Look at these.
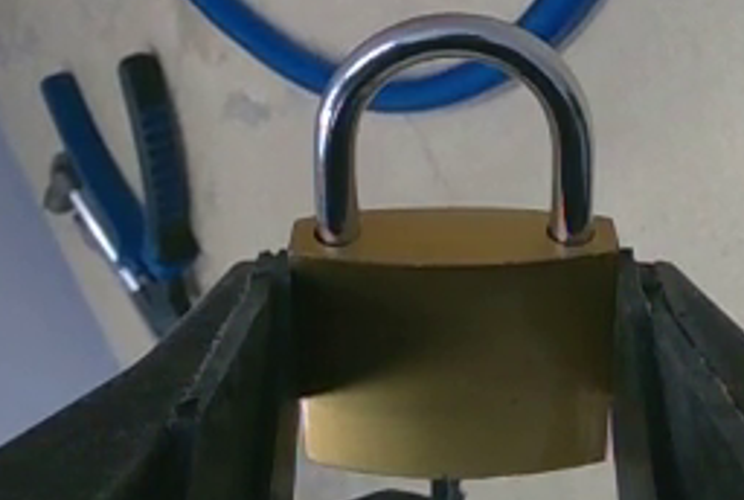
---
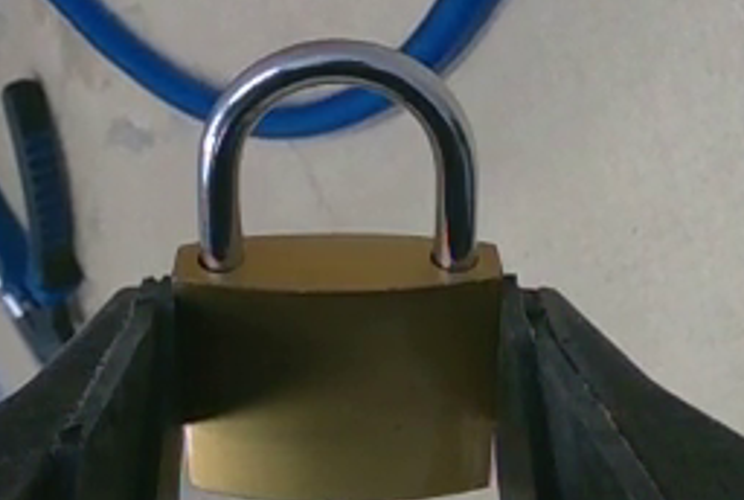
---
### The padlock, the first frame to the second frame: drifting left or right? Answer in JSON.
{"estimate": "left"}

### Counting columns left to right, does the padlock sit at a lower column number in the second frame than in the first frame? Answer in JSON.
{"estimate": "yes"}

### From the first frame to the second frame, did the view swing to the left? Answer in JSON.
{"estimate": "no"}

